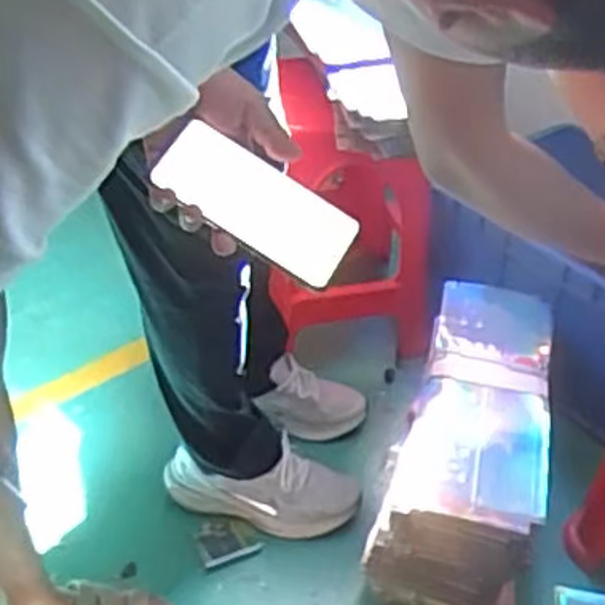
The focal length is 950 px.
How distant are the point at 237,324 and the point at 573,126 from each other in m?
0.96

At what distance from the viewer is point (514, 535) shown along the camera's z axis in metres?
1.23

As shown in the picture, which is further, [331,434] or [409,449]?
[331,434]

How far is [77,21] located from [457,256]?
1.30m

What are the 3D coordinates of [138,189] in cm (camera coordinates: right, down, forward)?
(-19.4, -13.4, 112.5)

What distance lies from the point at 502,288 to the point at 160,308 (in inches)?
25.22

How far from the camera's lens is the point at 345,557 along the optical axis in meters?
1.39

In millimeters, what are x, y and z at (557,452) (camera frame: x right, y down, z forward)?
(446, 262, 1651)

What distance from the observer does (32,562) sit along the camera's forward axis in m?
1.18

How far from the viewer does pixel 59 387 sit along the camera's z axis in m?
1.73

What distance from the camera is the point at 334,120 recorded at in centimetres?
144.0

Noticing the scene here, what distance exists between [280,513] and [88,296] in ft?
2.11

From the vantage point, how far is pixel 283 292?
68.92 inches

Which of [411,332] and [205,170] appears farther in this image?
[411,332]

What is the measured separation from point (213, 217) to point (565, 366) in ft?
3.40

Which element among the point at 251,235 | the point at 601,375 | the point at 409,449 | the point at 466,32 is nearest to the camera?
the point at 466,32

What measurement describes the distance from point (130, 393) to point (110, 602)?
0.42 meters

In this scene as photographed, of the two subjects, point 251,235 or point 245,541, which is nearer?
point 251,235

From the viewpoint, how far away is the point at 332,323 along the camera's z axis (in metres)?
1.76

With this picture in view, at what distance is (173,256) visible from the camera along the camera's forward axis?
118.0 centimetres

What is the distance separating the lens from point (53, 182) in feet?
1.43

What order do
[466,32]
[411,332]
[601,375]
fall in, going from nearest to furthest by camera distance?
[466,32] < [601,375] < [411,332]

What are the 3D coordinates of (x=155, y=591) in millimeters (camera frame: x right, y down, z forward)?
(-206, 405, 1328)
